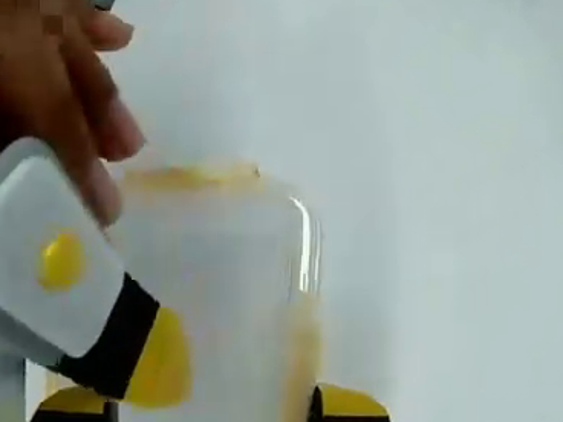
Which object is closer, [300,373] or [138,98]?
[300,373]

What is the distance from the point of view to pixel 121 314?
6.2 cm

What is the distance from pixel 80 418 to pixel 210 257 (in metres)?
0.14

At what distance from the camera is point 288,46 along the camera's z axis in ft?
0.79

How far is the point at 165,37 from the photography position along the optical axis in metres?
0.26

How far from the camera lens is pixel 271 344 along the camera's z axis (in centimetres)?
17.6

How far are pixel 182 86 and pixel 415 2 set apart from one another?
0.793ft

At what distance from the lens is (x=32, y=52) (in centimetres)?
5.3

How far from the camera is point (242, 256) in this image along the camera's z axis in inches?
7.63

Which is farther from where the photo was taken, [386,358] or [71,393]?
[386,358]

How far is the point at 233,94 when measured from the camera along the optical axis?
23.1cm

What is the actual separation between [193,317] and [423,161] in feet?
0.59

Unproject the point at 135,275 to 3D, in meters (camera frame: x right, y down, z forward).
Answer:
(-0.096, 0.044, 0.196)

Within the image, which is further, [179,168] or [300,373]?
[179,168]

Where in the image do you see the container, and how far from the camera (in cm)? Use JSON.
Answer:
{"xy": [213, 360], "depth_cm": 17.6}

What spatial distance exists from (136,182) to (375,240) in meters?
0.17

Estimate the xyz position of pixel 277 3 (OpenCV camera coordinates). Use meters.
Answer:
(0.008, -0.195, 0.260)

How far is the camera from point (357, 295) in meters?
0.18
